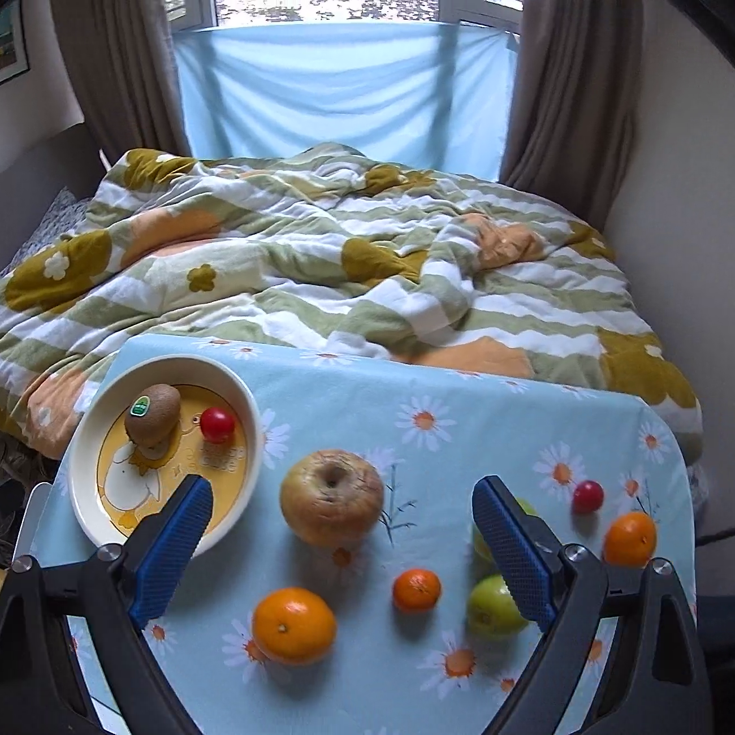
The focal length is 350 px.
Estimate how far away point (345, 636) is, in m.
0.21
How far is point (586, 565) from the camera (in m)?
0.06
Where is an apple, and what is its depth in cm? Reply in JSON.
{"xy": [332, 496], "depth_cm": 21.4}
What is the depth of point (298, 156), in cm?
100.9
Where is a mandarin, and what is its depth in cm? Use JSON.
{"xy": [294, 623], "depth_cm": 18.1}
